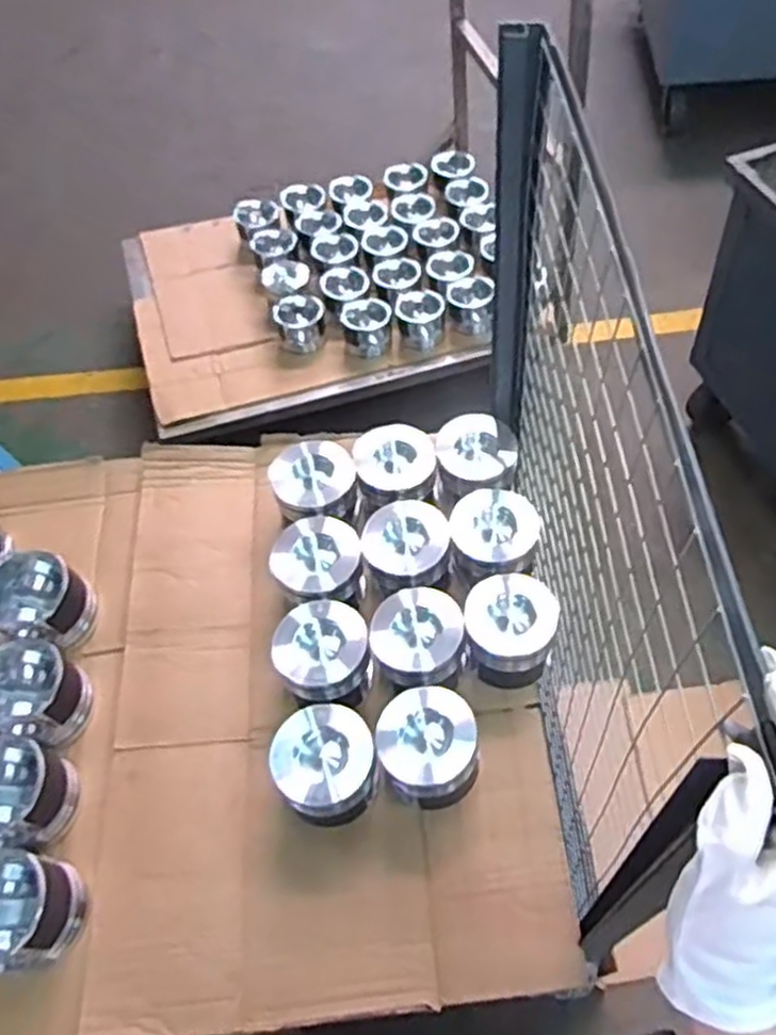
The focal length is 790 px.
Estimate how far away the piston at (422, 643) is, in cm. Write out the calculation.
Endpoints: (416, 587), (416, 686)
Actual size: about 12.3 cm
Size in the image = 686 - 587 = 99 px
Distance from the camera = focal length * actual size / size in the image = 790 * 12.3 / 99 = 98.2 cm
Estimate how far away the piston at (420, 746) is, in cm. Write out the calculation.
Endpoints: (426, 686), (427, 808)
Actual size: about 14.2 cm
Size in the image = sqrt((427 - 426)^2 + (808 - 686)^2) = 122 px
Distance from the camera = focal length * actual size / size in the image = 790 * 14.2 / 122 = 92.0 cm
